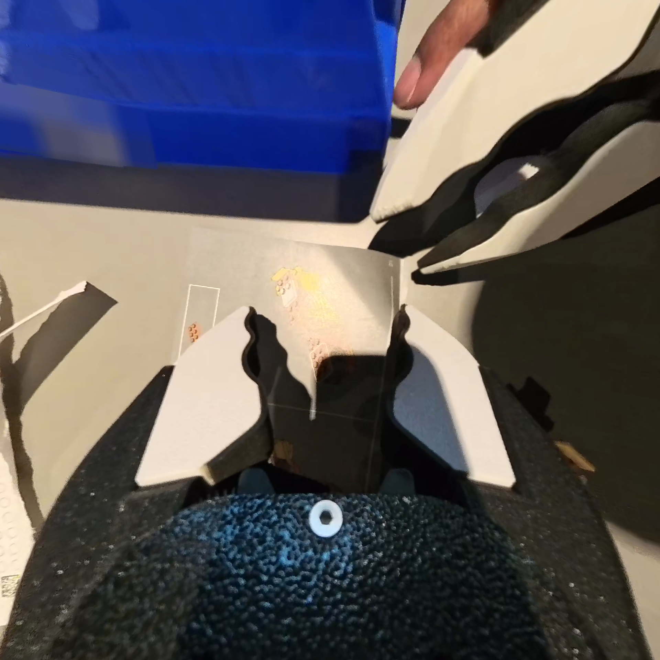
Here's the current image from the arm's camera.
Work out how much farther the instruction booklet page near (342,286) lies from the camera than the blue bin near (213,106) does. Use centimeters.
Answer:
Around 4.5 centimeters deeper.
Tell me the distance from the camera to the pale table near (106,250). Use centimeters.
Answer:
Roughly 16.4 centimeters.
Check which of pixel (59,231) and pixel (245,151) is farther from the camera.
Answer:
Pixel (59,231) is further away.
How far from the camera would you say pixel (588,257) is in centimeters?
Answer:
The depth is 15.0 centimeters.
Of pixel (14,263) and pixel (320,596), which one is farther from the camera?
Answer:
pixel (14,263)
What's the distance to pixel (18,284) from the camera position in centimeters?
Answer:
Depth: 16.7 centimeters.
